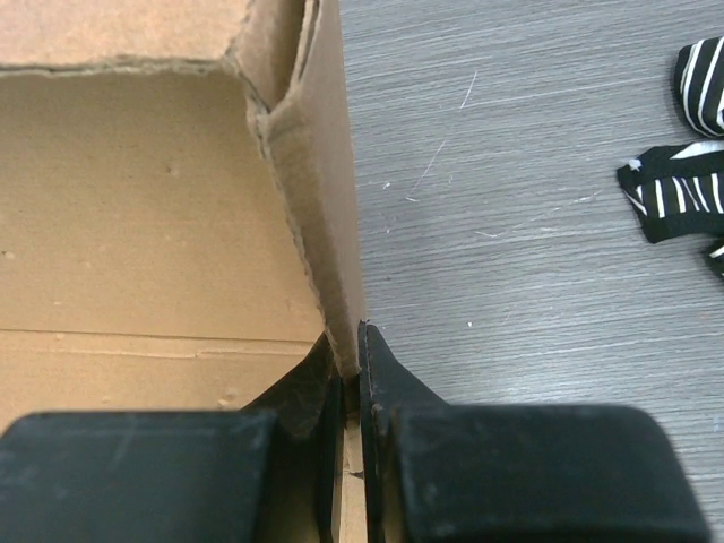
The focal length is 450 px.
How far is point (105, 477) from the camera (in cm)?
3.1
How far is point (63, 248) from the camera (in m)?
0.179
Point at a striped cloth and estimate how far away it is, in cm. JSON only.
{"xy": [699, 65], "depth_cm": 25.1}
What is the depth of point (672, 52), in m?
0.270
